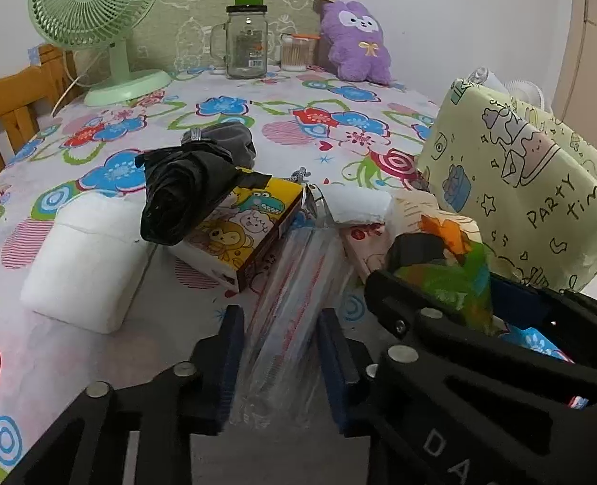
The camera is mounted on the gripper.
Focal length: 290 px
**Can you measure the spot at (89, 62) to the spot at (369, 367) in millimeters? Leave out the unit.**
730

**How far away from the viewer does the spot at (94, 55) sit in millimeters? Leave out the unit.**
422

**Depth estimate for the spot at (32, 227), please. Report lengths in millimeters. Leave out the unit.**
166

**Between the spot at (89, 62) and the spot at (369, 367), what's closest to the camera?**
spot at (369, 367)

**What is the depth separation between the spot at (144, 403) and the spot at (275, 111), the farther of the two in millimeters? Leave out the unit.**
274

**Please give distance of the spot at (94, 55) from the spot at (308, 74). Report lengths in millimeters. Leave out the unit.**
474

